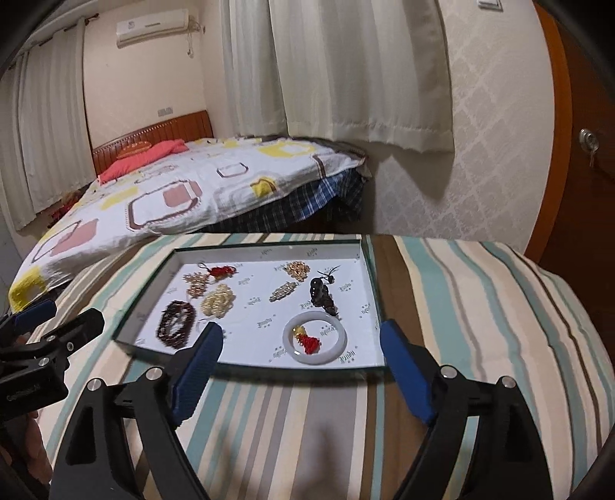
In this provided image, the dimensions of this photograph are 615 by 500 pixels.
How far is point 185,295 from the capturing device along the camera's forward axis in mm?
331

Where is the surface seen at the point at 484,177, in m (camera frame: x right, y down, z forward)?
(0.569, -0.269, 0.526)

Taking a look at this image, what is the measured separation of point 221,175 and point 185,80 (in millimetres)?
2214

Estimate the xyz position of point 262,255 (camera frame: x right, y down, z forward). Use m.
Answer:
(-0.061, -0.014, 0.374)

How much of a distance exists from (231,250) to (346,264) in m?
0.18

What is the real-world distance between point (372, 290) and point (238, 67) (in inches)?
61.11

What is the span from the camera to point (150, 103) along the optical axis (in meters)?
1.67

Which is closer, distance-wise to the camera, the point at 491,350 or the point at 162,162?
the point at 491,350

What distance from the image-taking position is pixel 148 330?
275 mm

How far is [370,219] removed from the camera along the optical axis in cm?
103.4

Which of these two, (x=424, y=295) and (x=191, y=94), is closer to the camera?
(x=424, y=295)

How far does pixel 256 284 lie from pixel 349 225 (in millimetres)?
906

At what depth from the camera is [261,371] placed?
202 millimetres

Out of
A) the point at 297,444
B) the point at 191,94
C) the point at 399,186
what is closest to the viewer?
the point at 297,444

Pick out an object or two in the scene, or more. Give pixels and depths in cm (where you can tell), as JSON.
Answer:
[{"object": "striped cloth", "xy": [461, 308], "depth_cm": 25.9}, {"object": "white bangle", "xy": [338, 352]}, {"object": "patterned cover", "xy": [173, 192], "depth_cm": 67.7}, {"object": "red knot charm", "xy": [221, 271], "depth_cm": 35.6}, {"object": "small red charm", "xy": [309, 342], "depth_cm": 24.1}, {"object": "black bead string", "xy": [323, 294]}]

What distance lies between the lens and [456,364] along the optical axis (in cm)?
20.0

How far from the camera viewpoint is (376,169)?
2.874 feet

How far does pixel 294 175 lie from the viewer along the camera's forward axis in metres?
0.76
